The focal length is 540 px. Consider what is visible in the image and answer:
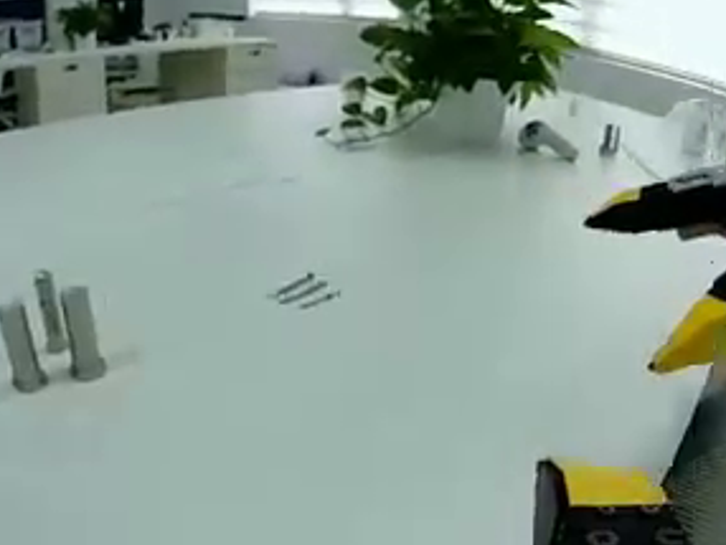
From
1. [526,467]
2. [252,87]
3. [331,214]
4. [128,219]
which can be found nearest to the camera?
[526,467]

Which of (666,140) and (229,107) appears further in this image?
(666,140)

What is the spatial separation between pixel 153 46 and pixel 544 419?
339.5 cm

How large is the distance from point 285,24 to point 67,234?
3.722 m

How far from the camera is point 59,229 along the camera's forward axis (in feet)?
1.697

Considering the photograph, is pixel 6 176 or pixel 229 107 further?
pixel 229 107

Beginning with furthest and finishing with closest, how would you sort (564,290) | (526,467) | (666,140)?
(666,140) → (564,290) → (526,467)

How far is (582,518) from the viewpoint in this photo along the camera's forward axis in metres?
0.089

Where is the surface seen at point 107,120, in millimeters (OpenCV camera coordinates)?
(-533, -326, 1012)

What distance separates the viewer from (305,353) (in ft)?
1.257

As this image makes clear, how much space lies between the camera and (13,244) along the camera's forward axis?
0.473 metres

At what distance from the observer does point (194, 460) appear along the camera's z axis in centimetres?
27.9

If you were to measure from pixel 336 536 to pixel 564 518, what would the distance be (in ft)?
0.617

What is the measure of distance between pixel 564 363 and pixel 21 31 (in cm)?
534.5

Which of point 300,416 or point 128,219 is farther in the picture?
point 128,219

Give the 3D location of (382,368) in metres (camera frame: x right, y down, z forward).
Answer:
(0.015, 0.068, 0.379)

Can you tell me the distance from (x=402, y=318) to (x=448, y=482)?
0.564 ft

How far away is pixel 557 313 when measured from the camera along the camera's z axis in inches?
18.43

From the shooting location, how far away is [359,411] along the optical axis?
1.101ft

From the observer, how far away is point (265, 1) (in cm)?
390.7

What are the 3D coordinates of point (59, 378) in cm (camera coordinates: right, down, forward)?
(-20.1, 7.7, 31.6)

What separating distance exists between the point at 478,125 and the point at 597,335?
64.5 cm

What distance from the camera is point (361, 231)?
0.586 meters
